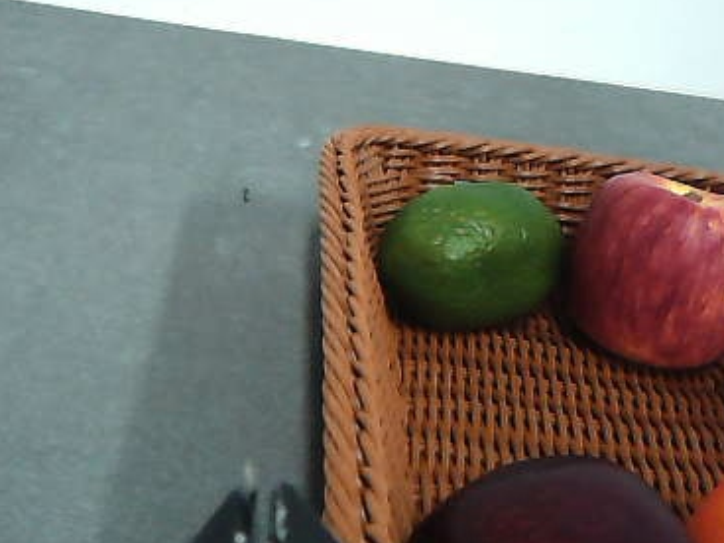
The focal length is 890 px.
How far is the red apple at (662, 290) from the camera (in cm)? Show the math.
Physical size: about 6.8 cm
Endpoints: (643, 362), (691, 188)
Apparent size = sqrt((691 - 643)^2 + (362 - 188)^2) = 180 px
Depth = focal length * physical size / apparent size = 890 * 6.8 / 180 = 33.6 cm
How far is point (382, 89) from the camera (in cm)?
65.5
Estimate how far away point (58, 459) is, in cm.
29.2
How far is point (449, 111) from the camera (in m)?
0.63
